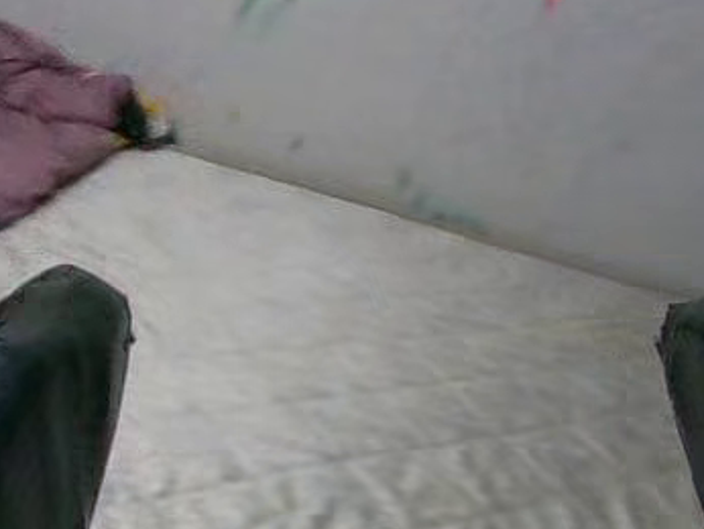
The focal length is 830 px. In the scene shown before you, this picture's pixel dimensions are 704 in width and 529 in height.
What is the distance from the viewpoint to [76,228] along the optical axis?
3.596ft

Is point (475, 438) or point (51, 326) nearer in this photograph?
point (51, 326)

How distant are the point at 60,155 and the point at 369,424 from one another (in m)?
0.679

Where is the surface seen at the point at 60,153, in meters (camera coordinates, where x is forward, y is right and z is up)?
(1.232, -0.437, 0.165)

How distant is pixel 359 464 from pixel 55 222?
1.881 ft

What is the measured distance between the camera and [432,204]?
1.403m

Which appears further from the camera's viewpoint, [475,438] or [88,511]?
[475,438]

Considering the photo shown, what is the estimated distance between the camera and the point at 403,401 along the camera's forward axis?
0.883m

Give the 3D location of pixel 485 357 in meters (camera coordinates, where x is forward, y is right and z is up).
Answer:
(1.011, 0.161, -0.113)

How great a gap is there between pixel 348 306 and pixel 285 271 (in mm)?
110

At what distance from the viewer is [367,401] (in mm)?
868

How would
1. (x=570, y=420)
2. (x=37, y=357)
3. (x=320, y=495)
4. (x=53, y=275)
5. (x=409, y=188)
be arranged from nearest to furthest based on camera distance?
(x=37, y=357) < (x=53, y=275) < (x=320, y=495) < (x=570, y=420) < (x=409, y=188)

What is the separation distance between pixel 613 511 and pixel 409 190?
72.5 cm

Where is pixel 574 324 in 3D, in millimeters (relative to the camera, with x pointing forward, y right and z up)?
(1154, 307, -83)

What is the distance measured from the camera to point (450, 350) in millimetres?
1008

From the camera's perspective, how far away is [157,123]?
4.711ft

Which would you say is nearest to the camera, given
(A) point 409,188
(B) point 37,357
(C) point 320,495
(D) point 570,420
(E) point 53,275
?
(B) point 37,357

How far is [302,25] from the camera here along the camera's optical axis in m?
1.361

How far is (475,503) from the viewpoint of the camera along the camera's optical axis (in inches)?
29.86

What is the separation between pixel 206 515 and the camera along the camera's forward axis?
0.671m

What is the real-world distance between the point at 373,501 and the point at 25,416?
693 millimetres

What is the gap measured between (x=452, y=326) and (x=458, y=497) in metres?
0.334

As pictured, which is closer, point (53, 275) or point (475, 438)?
point (53, 275)
